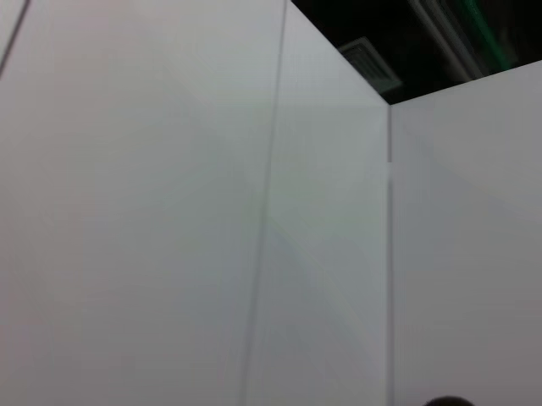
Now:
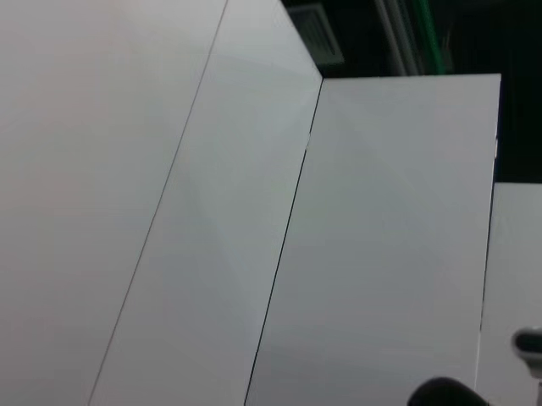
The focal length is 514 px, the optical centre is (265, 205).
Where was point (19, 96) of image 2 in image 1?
[110, 196]
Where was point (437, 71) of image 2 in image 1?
[501, 67]
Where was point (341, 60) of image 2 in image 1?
[399, 83]
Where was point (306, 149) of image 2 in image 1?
[388, 179]
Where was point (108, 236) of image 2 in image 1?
[217, 312]
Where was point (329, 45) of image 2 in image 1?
[383, 72]
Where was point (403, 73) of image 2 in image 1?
[467, 78]
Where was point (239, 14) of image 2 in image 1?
[293, 66]
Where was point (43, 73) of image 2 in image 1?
[127, 168]
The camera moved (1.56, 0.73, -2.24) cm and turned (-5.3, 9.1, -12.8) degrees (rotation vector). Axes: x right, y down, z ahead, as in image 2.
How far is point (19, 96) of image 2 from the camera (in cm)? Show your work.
Same point in image 1: (110, 196)
Lens distortion: small
With the camera's turn undone = (110, 196) rotated by (5.3, -9.1, 12.8) degrees = (26, 100)
Parallax in x = 26 - 19 = 7 px, too small to triangulate
Depth by eye: about 54.0 cm
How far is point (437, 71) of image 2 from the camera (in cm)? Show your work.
Same point in image 1: (501, 67)
Lens distortion: small
With the camera's turn undone = (501, 67) rotated by (5.3, -9.1, 12.8) degrees = (441, 71)
Parallax in x = 441 - 437 = 4 px, too small to triangulate
Depth by eye: about 279.6 cm
